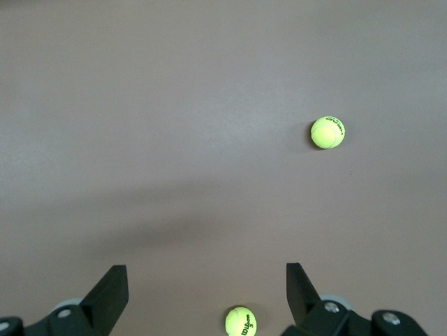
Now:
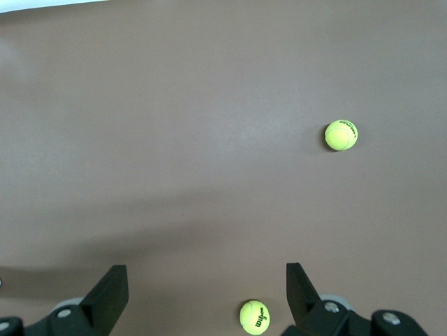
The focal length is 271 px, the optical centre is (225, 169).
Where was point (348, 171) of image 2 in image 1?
[335, 169]
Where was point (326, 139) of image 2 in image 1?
[312, 137]
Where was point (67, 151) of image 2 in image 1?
[34, 154]
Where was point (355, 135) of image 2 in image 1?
[342, 132]
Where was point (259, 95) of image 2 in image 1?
[241, 91]
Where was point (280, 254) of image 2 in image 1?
[266, 258]
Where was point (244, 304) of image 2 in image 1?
[230, 311]
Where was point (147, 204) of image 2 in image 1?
[124, 209]
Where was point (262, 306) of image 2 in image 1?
[248, 313]
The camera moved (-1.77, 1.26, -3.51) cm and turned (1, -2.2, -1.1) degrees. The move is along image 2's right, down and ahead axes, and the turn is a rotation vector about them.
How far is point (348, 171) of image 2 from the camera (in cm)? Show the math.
Match in image 1: (335, 169)
Lens distortion: small
Corrected for the turn = (335, 169) rotated by (-1, 2.2, 1.1) degrees = (347, 176)
Disparity in y = 176 − 171 = 5 px, too small to triangulate
Estimated depth ≈ 63.0 cm
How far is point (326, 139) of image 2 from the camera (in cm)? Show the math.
Match in image 1: (312, 137)
Lens distortion: small
Corrected for the turn = (312, 137) rotated by (-1, 2.2, 1.1) degrees = (324, 143)
Disparity in y = 143 − 139 = 4 px, too small to triangulate
Estimated depth ≈ 59.6 cm
